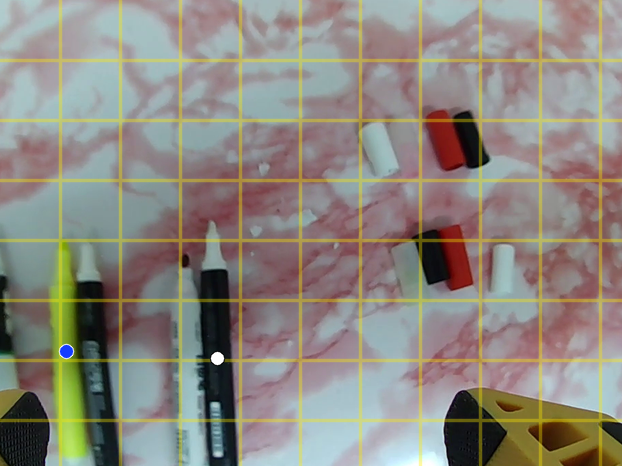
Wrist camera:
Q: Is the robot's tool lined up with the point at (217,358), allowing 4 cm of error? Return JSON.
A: {"result": false}
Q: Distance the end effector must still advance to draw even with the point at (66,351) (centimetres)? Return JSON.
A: {"result_cm": 9.7}
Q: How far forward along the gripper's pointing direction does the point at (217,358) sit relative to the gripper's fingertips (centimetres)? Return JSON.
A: {"result_cm": 9.9}
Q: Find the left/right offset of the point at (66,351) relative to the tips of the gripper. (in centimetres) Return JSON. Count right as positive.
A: {"right_cm": -8.1}
